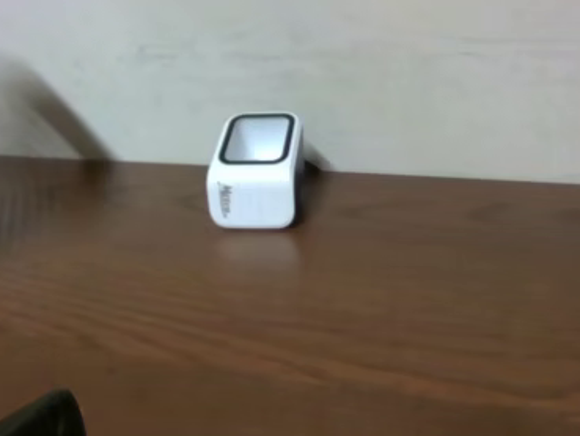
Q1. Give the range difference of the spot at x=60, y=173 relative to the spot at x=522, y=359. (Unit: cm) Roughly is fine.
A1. 38cm

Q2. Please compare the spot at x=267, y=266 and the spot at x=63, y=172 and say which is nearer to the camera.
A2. the spot at x=267, y=266

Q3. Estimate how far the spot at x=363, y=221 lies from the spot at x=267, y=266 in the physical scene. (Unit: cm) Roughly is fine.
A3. 12cm

